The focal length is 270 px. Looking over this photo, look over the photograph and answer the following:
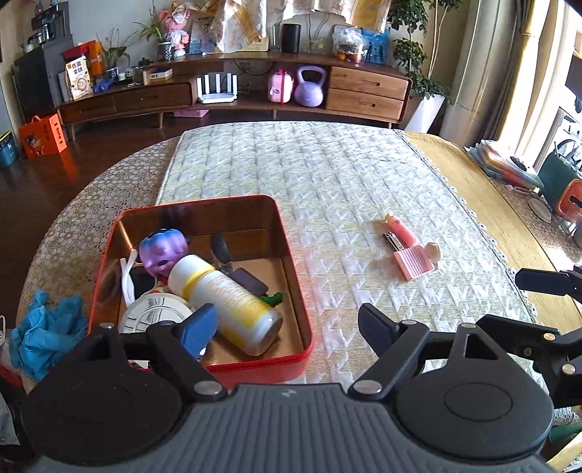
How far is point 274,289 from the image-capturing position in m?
0.287

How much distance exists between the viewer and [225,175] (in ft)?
1.408

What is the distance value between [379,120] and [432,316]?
1707 mm

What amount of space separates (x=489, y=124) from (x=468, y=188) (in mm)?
1477

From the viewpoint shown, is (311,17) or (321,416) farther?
(311,17)

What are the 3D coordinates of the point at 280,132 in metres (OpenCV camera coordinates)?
(-0.016, -0.232, 0.544)

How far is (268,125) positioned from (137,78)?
1.498 metres

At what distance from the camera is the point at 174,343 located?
8.3 centimetres

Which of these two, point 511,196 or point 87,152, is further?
point 87,152

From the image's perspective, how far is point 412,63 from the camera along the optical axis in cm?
139.2

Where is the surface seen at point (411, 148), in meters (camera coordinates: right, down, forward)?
(0.289, -0.218, 0.563)

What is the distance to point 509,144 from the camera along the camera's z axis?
1274 millimetres

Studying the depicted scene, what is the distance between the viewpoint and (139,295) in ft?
0.804

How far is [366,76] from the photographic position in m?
1.378

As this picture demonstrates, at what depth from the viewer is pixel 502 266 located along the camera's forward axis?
33.4cm

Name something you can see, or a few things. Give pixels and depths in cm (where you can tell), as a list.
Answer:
- round mirror (156, 317)
- red tin box (288, 263)
- purple toy (164, 251): 24.8 cm
- pink ribbed block (413, 262): 31.7 cm
- blue cloth (44, 331)
- wooden sideboard (255, 95): 166.3 cm

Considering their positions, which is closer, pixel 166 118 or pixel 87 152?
pixel 87 152

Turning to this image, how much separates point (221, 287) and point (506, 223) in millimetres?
532
